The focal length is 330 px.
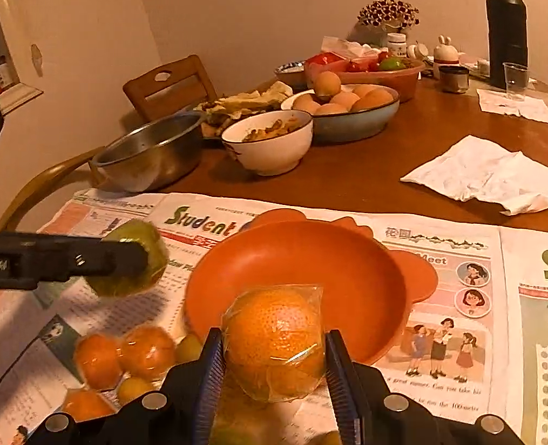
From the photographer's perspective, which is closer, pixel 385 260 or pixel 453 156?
pixel 385 260

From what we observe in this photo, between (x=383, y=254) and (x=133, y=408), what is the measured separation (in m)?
0.191

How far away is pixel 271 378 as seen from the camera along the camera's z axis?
3.96 inches

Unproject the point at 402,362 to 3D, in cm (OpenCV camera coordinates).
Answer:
(7.7, 8.1, 17.4)

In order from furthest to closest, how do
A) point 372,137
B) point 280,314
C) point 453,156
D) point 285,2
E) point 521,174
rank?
point 285,2 > point 372,137 > point 453,156 > point 521,174 > point 280,314

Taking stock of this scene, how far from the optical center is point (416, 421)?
61mm

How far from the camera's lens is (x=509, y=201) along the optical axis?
0.798 ft

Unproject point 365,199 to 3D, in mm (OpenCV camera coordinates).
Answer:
(92, -24, 327)

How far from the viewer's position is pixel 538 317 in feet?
0.546

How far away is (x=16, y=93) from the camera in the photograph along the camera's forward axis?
79.5 cm

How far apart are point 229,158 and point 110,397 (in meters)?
0.382

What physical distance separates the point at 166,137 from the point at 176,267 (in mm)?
330

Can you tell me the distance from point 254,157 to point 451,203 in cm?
22.0

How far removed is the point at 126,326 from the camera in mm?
246

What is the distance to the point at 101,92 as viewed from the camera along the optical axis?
1.116m

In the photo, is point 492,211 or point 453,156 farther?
point 453,156

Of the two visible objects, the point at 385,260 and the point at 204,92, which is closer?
the point at 385,260

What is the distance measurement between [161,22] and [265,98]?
3.486 feet

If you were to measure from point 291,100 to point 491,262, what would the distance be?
0.413 metres

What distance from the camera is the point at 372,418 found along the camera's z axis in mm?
67

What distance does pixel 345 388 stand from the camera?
0.261 ft

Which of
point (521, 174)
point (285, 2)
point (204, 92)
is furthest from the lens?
point (204, 92)

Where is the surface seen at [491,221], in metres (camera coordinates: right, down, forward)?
(0.198, -0.006, 0.257)
